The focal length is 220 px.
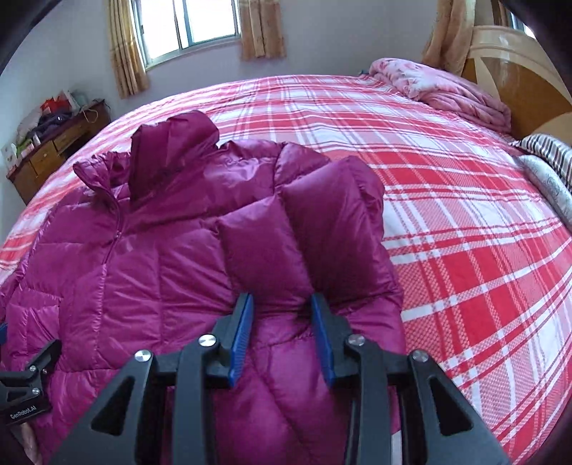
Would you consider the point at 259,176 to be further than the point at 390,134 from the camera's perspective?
No

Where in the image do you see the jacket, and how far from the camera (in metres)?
[136, 271], 0.124 metres

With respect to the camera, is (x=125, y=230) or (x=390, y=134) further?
(x=390, y=134)

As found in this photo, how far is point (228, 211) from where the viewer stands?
0.490ft

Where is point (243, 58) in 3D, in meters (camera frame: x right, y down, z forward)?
(-0.286, -1.497, 1.262)

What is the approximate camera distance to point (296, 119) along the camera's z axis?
32.6cm

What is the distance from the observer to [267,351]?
0.298 feet

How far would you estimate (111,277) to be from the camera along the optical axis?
128 mm

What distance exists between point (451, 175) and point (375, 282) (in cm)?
23.3

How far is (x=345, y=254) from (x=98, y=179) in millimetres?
253

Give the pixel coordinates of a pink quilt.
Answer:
(446, 93)

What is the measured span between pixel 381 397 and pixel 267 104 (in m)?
0.512

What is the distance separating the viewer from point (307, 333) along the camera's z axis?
9.7cm

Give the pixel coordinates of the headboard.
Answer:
(518, 82)

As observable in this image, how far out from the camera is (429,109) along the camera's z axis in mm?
417

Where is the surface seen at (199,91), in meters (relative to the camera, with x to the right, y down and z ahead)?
(-0.378, -0.727, 0.796)

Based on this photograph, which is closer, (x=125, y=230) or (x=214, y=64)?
(x=125, y=230)

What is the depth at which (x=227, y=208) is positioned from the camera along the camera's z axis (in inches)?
5.92

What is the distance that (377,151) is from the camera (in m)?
0.242

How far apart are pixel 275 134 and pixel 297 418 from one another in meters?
0.313
